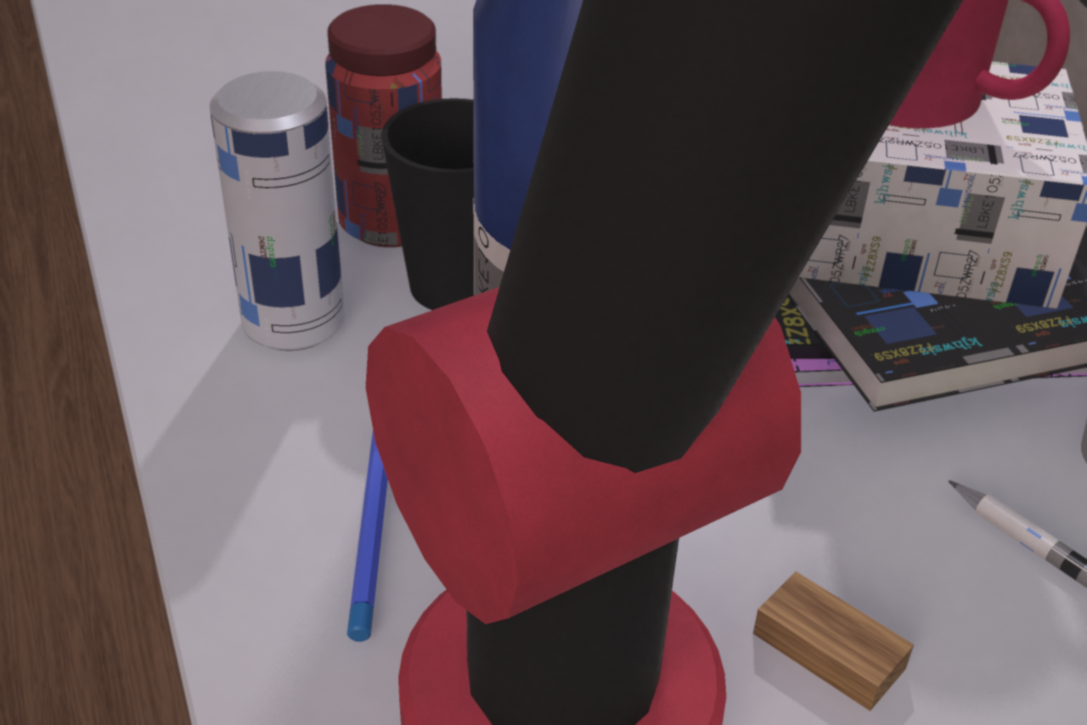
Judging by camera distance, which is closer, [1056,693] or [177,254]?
[1056,693]

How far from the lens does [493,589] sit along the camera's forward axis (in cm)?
37.8

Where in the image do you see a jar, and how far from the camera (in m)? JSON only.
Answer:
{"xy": [364, 97], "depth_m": 0.685}

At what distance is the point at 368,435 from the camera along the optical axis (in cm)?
63.4

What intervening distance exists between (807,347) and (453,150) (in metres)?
0.212

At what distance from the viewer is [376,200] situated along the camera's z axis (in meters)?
0.725

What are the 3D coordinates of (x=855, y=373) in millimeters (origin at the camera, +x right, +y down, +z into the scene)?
(150, 5, 641)

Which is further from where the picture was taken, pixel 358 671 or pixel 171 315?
pixel 171 315

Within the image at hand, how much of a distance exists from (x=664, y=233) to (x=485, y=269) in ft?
0.748

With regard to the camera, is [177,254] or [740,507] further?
[177,254]

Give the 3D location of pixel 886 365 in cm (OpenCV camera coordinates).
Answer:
(16.0, 0.1, 62.4)

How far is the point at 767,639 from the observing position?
54.5 centimetres

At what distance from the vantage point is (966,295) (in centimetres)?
66.5

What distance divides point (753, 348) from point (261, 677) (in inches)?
10.87

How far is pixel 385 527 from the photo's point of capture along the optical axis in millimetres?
589

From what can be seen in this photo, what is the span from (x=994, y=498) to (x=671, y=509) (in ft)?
0.903

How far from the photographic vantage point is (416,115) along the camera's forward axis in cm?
68.7

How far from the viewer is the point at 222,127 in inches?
23.61

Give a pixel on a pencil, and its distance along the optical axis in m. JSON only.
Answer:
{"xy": [368, 549], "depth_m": 0.567}
